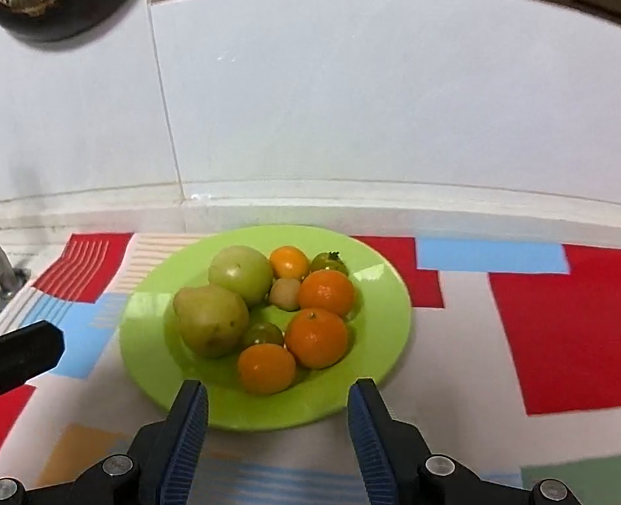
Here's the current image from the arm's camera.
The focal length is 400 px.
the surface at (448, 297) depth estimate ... 324 mm
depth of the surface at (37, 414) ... 226 mm
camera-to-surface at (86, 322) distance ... 310 mm
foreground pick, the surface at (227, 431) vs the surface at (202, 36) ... The surface at (227, 431)
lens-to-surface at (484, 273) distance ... 344 mm
